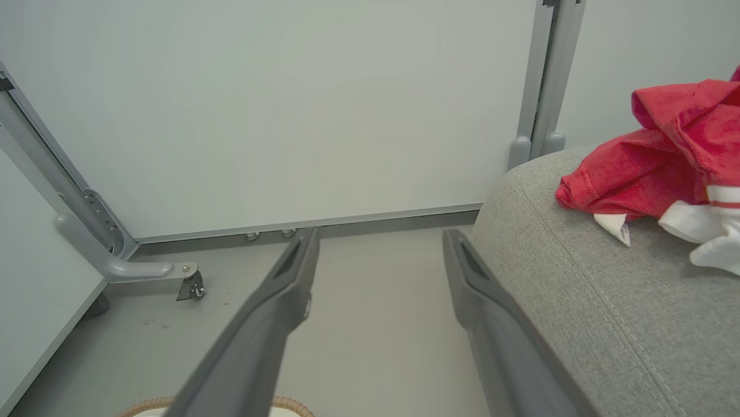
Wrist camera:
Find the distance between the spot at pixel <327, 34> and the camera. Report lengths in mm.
518 mm

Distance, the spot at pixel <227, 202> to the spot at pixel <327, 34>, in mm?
432 mm

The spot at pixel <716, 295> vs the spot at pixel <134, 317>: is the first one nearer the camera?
yep

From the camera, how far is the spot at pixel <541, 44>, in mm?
533 mm

